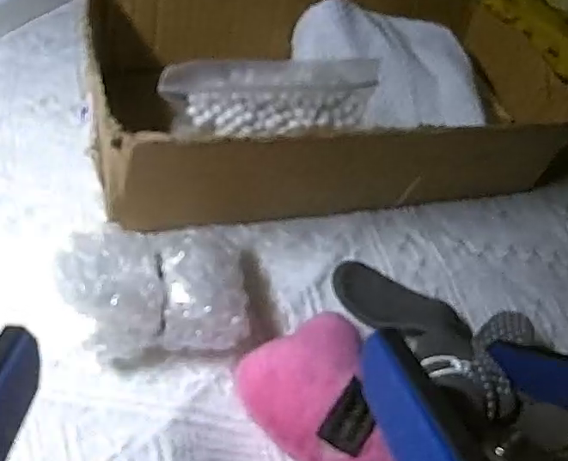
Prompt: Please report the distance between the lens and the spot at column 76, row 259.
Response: 168 mm

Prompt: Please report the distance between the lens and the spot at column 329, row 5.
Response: 271 mm

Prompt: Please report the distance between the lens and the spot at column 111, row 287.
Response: 165 mm

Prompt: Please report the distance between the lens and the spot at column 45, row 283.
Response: 198 mm

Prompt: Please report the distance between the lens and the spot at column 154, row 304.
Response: 174 mm

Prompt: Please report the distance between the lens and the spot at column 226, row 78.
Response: 176 mm

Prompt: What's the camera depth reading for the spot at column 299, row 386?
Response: 171 mm

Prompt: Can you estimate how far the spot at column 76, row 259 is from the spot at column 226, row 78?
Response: 81 mm

